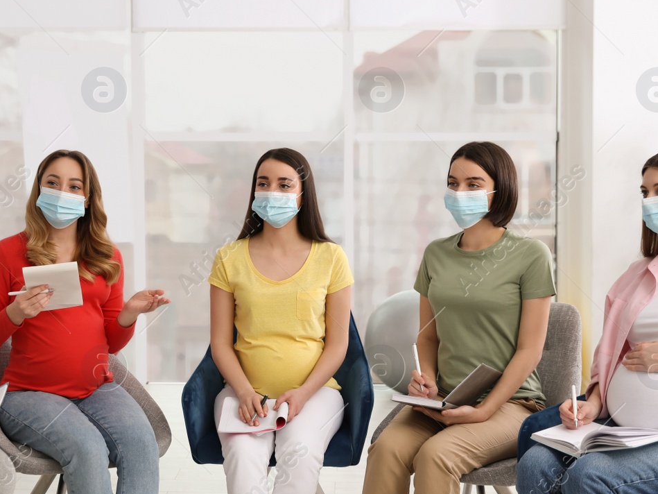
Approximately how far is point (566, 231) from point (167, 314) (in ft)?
8.31

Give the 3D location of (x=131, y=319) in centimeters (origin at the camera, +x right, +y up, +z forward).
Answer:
(-57, -21, 244)

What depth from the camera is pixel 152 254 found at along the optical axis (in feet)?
17.8

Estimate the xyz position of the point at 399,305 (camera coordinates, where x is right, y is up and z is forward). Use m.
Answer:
(0.32, -0.27, 4.04)

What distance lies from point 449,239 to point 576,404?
2.04 feet

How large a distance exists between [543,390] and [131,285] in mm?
3258

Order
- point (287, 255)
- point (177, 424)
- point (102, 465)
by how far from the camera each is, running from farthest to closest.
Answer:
point (177, 424) → point (287, 255) → point (102, 465)

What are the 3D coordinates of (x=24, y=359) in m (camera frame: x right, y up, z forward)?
(-0.86, -0.32, 2.34)

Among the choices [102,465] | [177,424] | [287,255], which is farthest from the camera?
[177,424]

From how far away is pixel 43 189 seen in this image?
2.40m

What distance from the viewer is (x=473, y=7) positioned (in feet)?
16.4

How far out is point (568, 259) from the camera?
513 cm

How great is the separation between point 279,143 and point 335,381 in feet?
9.92

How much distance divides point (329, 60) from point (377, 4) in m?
0.45

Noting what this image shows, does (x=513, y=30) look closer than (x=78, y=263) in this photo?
No

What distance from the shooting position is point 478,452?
7.19ft

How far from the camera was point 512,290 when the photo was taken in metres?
2.38

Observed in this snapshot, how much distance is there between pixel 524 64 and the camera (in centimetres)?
531

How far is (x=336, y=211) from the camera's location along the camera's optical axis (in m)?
5.40

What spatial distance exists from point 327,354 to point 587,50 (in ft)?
10.3

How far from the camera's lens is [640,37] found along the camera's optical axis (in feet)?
15.6

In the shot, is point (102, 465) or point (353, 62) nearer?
point (102, 465)
